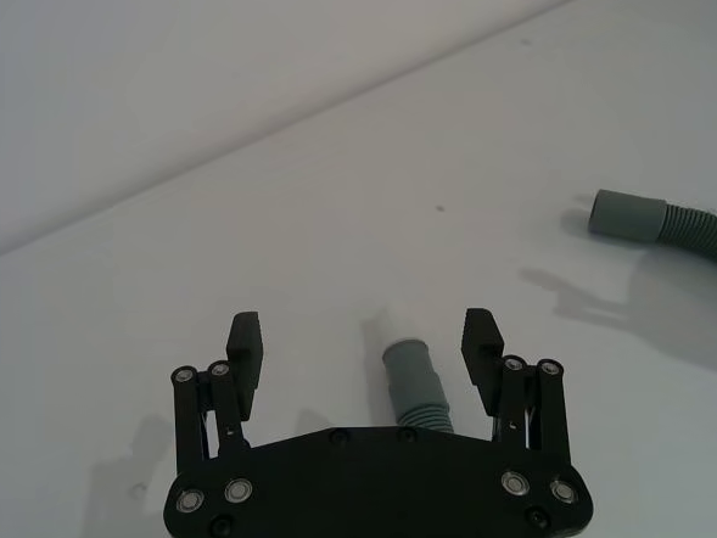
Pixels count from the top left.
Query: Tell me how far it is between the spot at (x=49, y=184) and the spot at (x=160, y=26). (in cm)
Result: 12.1
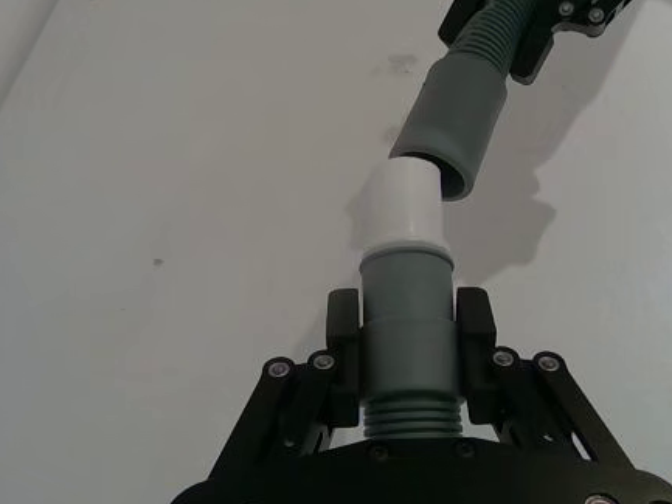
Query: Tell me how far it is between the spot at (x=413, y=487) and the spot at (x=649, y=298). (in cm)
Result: 18.8
